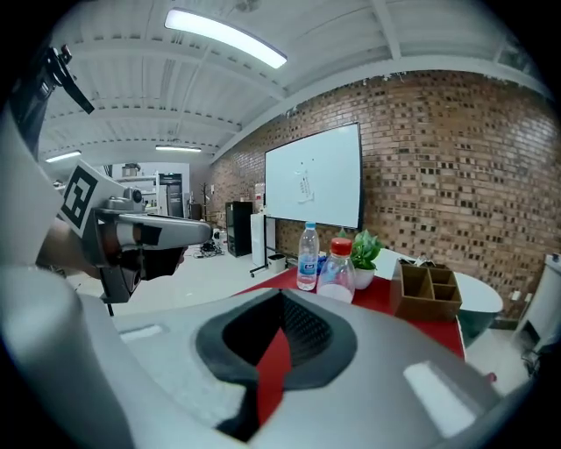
Depth to the red-capped bottle, please. Round it. Use a full sentence. Judging by eye, the red-capped bottle is 0.2 m from the camera.
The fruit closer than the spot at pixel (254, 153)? I can't spot any fruit.
Roughly how much farther back than the spot at pixel (337, 123) is the spot at pixel (237, 203)? Round it. Use a full sentence. The difference in camera distance, the spot at pixel (237, 203) minus the spot at pixel (337, 123), is 1.2 m.
